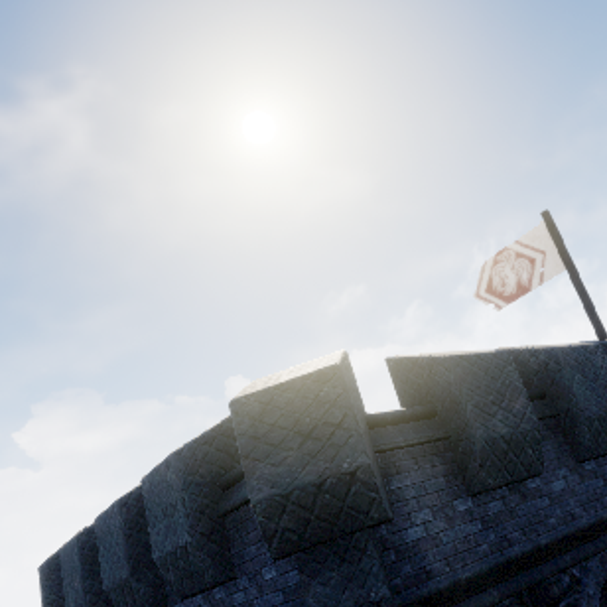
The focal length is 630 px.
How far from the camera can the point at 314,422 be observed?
7.11m

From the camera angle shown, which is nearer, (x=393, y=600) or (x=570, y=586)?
(x=393, y=600)

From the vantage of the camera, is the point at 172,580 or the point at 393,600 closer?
the point at 393,600

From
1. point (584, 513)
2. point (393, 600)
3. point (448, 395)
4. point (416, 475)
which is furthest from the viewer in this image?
point (584, 513)

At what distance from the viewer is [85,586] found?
12.3 metres

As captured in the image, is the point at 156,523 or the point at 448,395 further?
the point at 156,523

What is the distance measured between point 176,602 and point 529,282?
10735mm

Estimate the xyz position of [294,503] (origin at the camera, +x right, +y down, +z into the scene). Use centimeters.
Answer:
(-5, 222, 693)

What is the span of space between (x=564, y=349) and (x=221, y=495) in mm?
5726

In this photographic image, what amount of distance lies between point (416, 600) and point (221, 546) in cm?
286

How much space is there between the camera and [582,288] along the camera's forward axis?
14258 mm

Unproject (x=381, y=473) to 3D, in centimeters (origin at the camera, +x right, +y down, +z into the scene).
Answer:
(97, 209, 747)

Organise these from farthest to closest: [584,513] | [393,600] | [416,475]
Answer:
[584,513] → [416,475] → [393,600]

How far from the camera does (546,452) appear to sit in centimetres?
918

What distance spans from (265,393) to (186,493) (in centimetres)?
229

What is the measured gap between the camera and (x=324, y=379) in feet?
23.8

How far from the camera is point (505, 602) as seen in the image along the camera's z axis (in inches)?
301

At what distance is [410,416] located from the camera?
323 inches

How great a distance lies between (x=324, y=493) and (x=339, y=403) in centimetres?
99

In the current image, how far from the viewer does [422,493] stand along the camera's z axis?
7674mm

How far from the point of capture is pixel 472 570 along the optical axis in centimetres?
741

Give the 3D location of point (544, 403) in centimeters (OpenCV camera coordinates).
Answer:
(394, 169, 977)

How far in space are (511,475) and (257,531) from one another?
337cm
